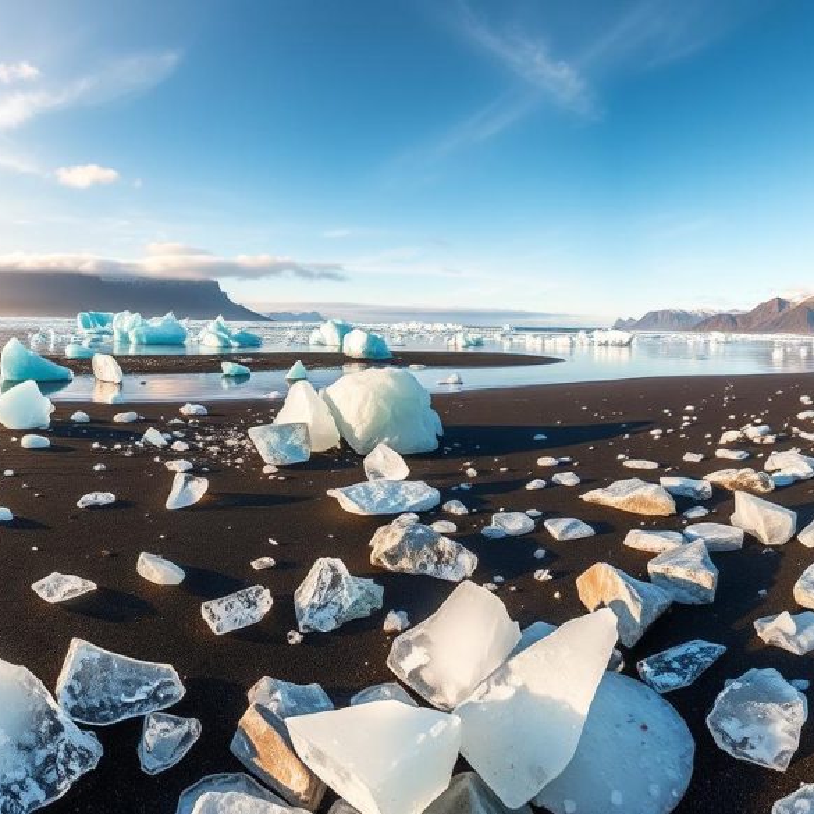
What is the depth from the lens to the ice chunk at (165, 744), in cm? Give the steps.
Edges: (139, 739), (199, 739)
True size across the view ≈ 16.3 cm
Size in pixels = 199 − 139 = 60 px
Focal length ≈ 650 px
Depth = focal length × true size ÷ size in pixels = 650 × 16.3 ÷ 60 = 176.6 cm
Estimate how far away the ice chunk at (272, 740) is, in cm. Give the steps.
Edges: (289, 681), (290, 804)
True size across the view ≈ 31.9 cm
Size in pixels = √((290 − 289)² + (804 − 681)²) = 123 px
Depth = focal length × true size ÷ size in pixels = 650 × 31.9 ÷ 123 = 168.6 cm
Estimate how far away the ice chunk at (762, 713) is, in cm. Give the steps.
Edges: (779, 672), (737, 760)
True size across the view ≈ 27.9 cm
Size in pixels = √((779 − 737)² + (760 − 672)²) = 98 px
Depth = focal length × true size ÷ size in pixels = 650 × 27.9 ÷ 98 = 185.1 cm
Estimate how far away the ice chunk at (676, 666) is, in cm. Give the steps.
Edges: (642, 681), (726, 647)
True size across the view ≈ 29.9 cm
Size in pixels = √((726 − 642)² + (681 − 647)²) = 91 px
Depth = focal length × true size ÷ size in pixels = 650 × 29.9 ÷ 91 = 213.6 cm
